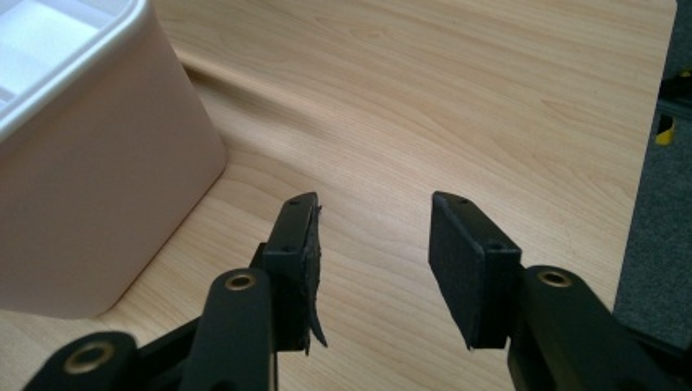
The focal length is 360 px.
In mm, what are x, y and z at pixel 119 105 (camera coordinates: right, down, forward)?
(-103, -42, 162)

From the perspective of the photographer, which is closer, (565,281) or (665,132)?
(565,281)

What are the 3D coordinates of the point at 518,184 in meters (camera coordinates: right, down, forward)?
(0.126, -0.008, 0.256)

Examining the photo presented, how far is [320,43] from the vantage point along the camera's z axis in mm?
324

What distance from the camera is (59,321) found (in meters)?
0.223

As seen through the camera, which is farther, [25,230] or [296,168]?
[296,168]

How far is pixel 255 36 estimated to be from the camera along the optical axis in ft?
1.087

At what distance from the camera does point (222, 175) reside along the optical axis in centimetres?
26.7

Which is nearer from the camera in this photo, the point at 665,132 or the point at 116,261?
the point at 116,261

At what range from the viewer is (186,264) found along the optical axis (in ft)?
0.776

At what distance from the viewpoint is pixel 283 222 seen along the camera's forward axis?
89mm

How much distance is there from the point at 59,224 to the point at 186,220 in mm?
90

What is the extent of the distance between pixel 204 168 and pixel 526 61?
0.921 ft

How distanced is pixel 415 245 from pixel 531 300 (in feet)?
0.572

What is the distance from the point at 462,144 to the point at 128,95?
22.1cm

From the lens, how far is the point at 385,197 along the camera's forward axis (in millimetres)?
255

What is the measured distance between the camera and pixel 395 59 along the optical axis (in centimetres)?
31.3

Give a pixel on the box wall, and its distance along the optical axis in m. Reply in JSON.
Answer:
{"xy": [88, 186], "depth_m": 0.167}
